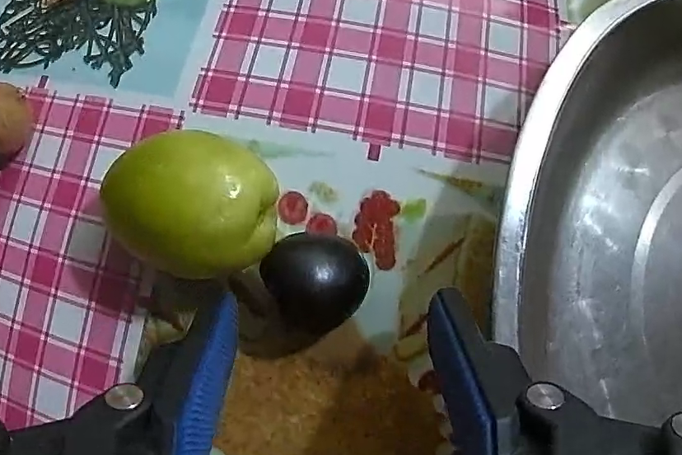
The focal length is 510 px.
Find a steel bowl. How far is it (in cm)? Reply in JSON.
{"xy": [657, 175], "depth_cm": 15.0}
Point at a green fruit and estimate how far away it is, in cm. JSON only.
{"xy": [190, 202], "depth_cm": 11.4}
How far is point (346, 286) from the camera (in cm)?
12.4
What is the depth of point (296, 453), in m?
0.127
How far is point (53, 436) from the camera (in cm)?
6.5
